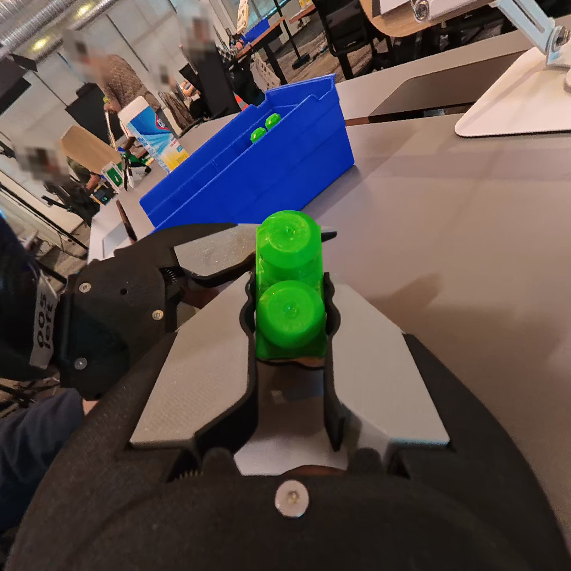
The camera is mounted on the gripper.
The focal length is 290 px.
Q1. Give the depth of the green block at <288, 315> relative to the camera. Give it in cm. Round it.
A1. I'd say 10 centimetres.

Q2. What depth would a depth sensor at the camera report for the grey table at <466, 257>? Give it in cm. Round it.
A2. Somewhere near 21 centimetres.

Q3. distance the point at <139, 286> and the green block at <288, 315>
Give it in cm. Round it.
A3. It comes to 10 centimetres.

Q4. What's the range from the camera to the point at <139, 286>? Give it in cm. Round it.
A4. The point at <139, 286> sits about 16 centimetres away.

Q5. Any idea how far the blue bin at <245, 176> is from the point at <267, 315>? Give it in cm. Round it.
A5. I get 26 centimetres.

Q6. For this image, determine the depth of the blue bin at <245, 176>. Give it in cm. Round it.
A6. It's about 33 centimetres away.

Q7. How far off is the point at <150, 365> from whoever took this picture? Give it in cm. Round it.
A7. 8 centimetres from the camera.

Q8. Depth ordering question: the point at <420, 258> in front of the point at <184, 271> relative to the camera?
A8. no

